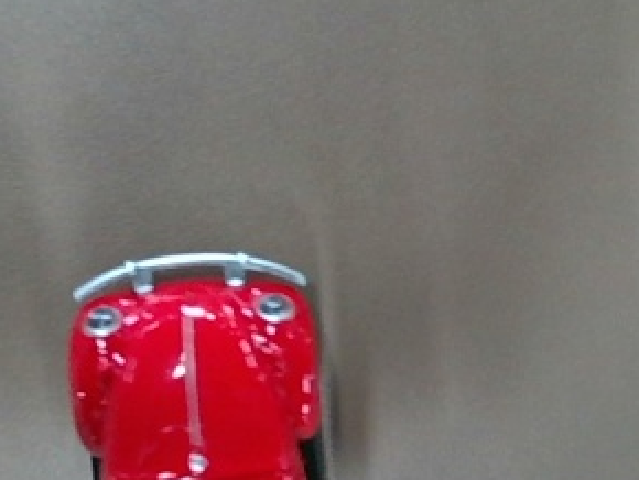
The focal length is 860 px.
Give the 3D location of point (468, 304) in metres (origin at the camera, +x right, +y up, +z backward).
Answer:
(0.028, -0.012, -0.166)

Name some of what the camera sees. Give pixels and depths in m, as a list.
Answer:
- red beetle toy (197, 467): 0.139 m

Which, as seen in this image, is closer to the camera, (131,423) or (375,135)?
(131,423)

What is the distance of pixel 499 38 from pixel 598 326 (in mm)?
59

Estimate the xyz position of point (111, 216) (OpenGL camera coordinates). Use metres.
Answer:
(-0.039, 0.004, -0.159)

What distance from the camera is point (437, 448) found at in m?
0.170

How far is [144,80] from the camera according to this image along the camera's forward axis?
15.6 cm

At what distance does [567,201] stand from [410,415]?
51 mm

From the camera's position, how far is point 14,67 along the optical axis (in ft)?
0.504

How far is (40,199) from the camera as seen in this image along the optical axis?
0.157 meters

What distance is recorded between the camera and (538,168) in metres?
0.164

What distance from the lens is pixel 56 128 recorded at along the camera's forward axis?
156 millimetres

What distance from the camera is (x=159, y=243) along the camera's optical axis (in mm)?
160

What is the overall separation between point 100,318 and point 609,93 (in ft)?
0.336

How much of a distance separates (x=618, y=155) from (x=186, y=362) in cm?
9.0

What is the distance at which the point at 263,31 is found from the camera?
0.513ft

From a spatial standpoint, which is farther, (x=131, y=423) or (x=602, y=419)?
(x=602, y=419)
